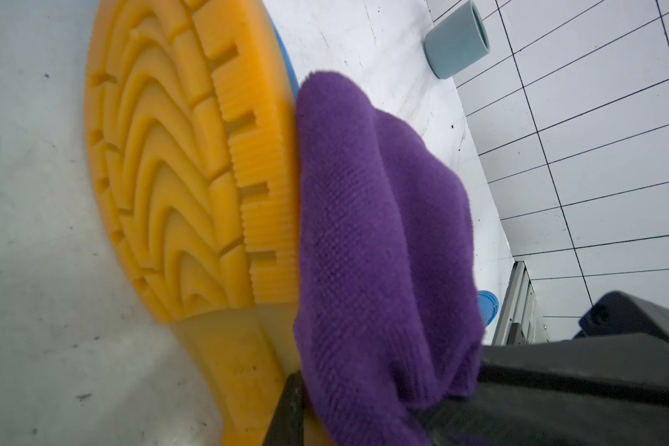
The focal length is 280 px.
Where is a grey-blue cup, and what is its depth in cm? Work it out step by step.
Pixel: (457, 40)
Endpoints: (442, 20), (470, 64)
Apparent size = sqrt((470 - 442)**2 + (64 - 20)**2) = 52 px
Real size ~ 7.5 cm
Distance from the camera = focal length * real size / apparent size = 280 * 7.5 / 52 = 40.4 cm
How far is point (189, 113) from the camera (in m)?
0.07
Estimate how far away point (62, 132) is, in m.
0.10
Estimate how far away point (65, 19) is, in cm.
10.6
